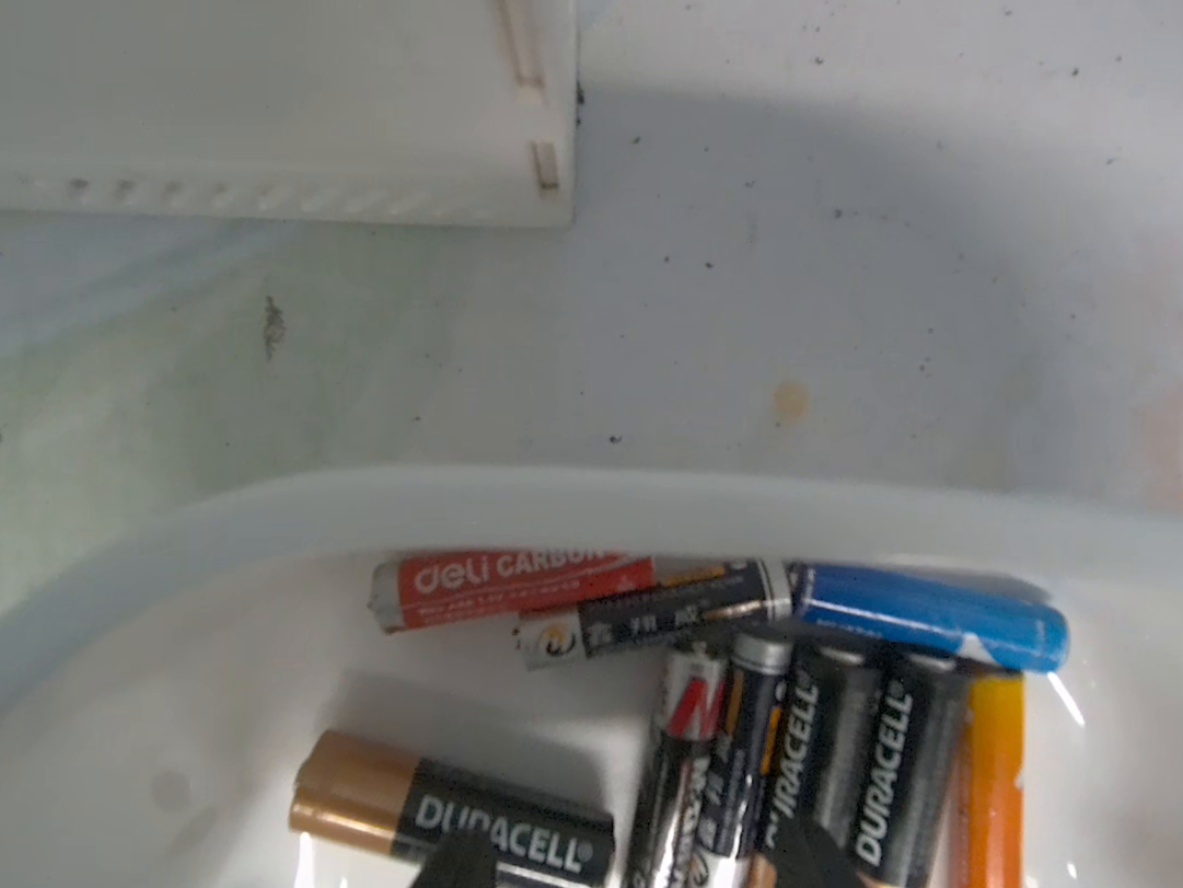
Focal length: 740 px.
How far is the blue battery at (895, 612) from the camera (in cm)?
11.3
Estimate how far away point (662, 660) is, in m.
0.117
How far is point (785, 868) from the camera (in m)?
0.085
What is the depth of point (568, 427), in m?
0.116
